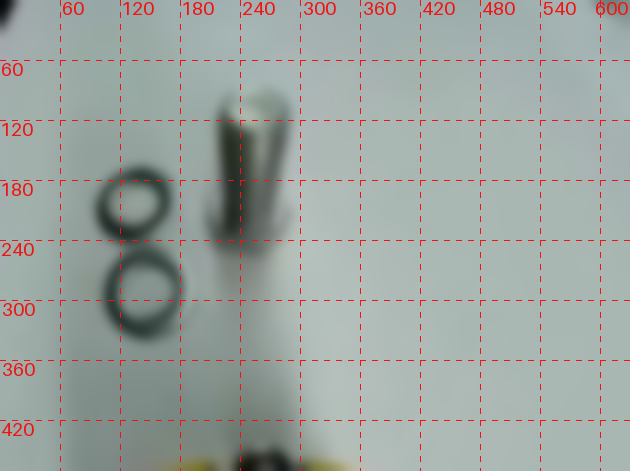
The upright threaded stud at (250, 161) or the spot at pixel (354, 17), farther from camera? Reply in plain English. Between the spot at pixel (354, 17) and the upright threaded stud at (250, 161), the one that lies farther from the camera is the spot at pixel (354, 17).
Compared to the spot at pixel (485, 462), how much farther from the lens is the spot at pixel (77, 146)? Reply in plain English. The depth gap between the spot at pixel (485, 462) and the farther spot at pixel (77, 146) is 25 millimetres.
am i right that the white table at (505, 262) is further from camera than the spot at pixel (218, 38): no
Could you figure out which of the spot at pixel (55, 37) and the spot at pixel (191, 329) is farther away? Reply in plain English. In terms of distance to the camera, between the spot at pixel (55, 37) and the spot at pixel (191, 329) the larger belongs to the spot at pixel (55, 37).
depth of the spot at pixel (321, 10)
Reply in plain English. The spot at pixel (321, 10) appears at a camera distance of 248 millimetres.
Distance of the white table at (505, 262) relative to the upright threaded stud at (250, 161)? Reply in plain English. The upright threaded stud at (250, 161) and the white table at (505, 262) are 143 millimetres apart.
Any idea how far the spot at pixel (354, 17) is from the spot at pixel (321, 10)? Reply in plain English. A string stretched from the spot at pixel (354, 17) to the spot at pixel (321, 10) would measure 24 millimetres.
